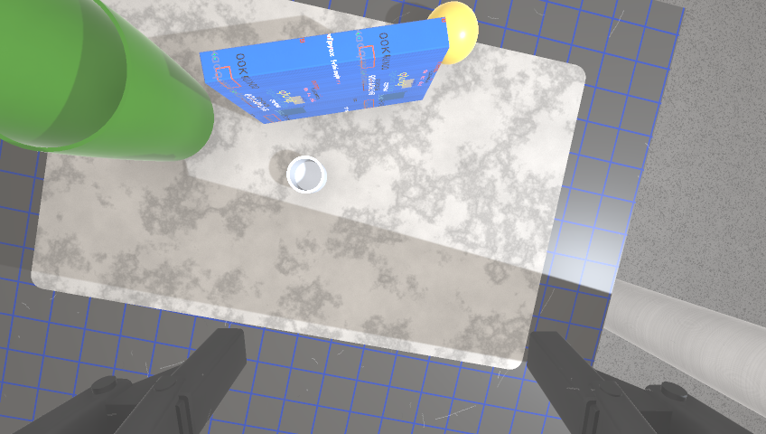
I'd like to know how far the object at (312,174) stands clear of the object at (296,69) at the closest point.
approx. 1.5in

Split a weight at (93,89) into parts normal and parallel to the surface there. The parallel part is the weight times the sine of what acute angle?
approx. 85°

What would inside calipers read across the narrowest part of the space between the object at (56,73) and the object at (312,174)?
approx. 3.1in

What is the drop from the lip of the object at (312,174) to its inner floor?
approx. 0.7in

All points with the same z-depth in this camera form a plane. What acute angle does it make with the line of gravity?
approx. 86°

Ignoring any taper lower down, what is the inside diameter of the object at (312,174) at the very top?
approx. 1.1in

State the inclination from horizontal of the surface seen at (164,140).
approx. 86°

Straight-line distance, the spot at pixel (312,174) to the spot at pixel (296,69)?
approx. 4.4in

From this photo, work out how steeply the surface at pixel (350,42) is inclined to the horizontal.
approx. 0°

